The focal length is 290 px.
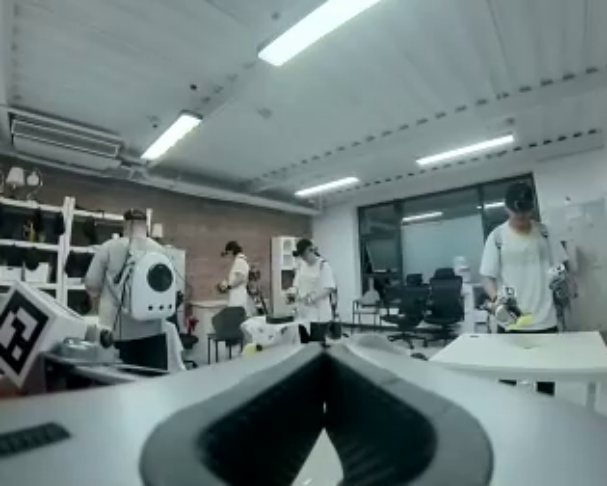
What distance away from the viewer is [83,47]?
1.743 meters

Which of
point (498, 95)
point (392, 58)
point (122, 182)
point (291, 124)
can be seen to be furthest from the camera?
point (122, 182)

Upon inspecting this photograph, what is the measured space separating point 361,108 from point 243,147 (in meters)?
1.731

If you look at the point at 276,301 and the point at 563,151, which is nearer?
the point at 563,151

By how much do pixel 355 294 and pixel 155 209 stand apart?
11.800 ft

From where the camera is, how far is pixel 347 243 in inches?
207.38

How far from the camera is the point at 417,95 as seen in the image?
8.310ft

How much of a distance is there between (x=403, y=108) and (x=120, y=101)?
301.6 centimetres

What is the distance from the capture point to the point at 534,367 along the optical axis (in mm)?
967

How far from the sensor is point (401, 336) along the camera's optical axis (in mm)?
4353

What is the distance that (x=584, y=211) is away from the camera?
2886 millimetres

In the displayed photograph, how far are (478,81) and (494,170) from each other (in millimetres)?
2344

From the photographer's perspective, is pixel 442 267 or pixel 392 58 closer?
pixel 392 58

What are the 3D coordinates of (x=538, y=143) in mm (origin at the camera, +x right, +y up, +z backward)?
(3585, 1440, -3452)

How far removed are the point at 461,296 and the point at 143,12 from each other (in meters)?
4.784

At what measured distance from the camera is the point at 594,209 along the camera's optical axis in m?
2.802

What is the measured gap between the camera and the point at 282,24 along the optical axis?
171.8 centimetres

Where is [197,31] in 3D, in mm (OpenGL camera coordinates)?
(-814, 1518, -1757)

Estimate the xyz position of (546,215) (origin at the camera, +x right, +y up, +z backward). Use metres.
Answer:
(3.348, 0.304, -3.236)

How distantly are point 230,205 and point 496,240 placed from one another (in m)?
4.321

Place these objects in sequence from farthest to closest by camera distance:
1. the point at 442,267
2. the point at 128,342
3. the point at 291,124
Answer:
the point at 442,267 > the point at 291,124 > the point at 128,342

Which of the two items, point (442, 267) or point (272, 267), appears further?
point (272, 267)

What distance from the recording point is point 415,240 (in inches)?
190.40
